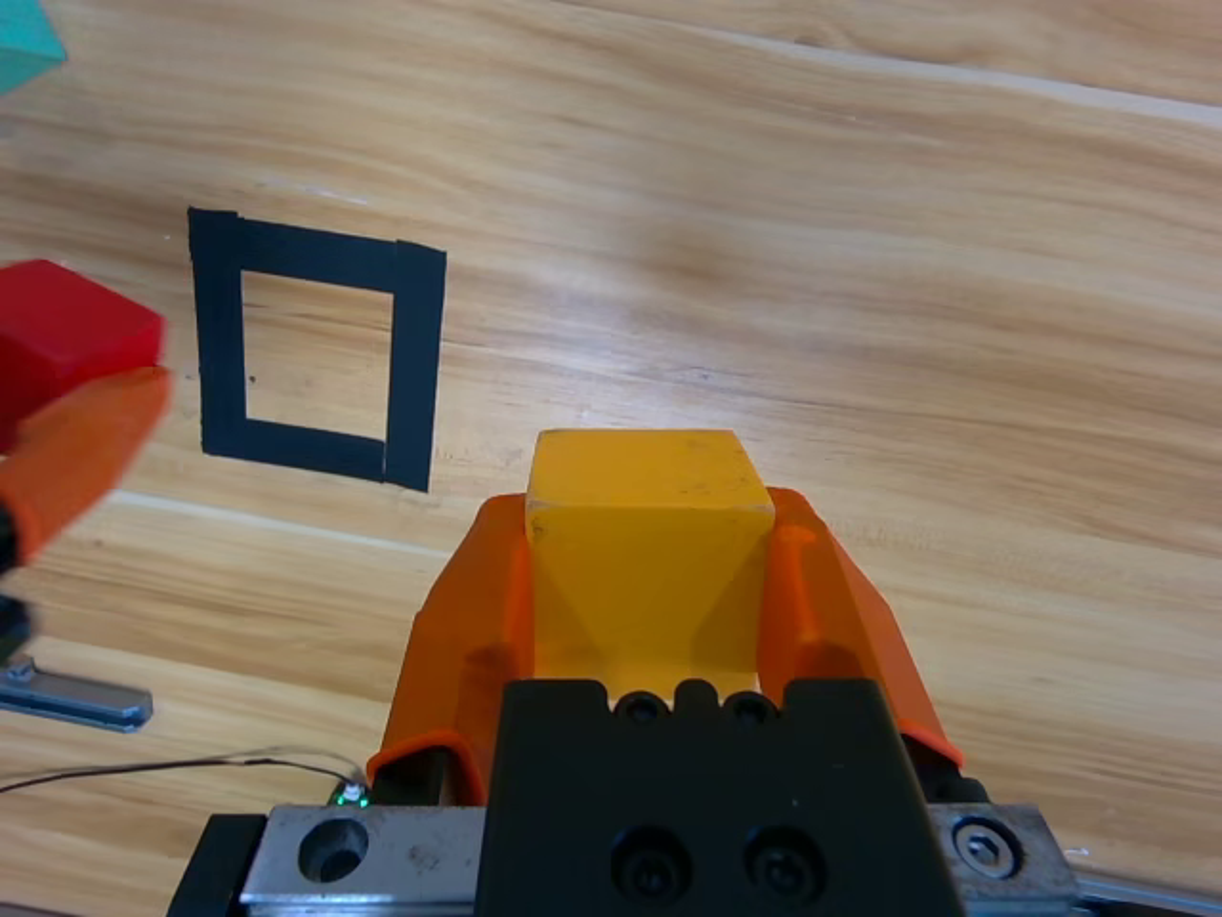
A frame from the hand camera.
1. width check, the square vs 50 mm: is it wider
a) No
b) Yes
b) Yes
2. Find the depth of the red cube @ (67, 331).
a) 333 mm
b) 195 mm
b) 195 mm
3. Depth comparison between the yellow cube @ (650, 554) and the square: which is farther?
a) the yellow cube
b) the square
b) the square
